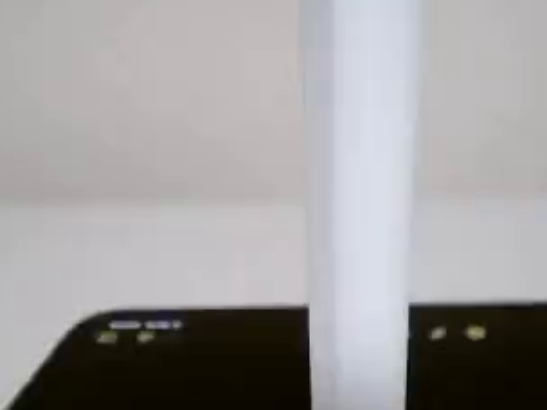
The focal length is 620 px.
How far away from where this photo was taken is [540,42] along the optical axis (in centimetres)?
31.6

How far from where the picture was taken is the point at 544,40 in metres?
0.32

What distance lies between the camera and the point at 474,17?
317 millimetres

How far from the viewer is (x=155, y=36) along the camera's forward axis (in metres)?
0.33
